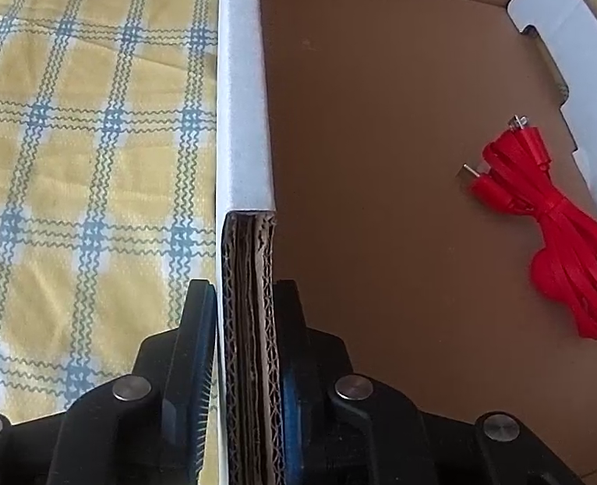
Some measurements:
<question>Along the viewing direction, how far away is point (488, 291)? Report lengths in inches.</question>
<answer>About 6.4 in.</answer>
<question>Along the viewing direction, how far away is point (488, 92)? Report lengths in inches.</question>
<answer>About 8.1 in.</answer>
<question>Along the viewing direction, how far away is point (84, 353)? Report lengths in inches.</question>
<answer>About 5.2 in.</answer>
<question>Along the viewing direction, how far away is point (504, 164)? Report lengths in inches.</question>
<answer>About 6.5 in.</answer>
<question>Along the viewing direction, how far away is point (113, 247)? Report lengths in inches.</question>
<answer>About 5.7 in.</answer>
